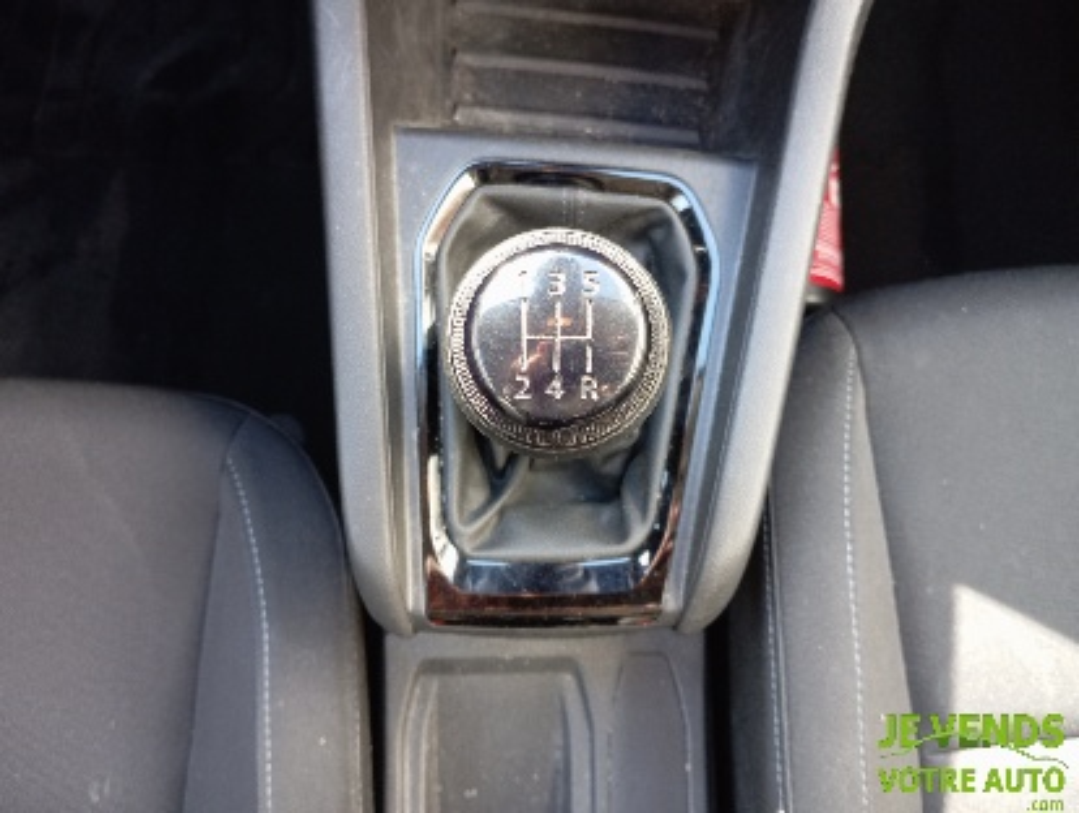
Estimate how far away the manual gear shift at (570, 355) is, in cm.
25.4
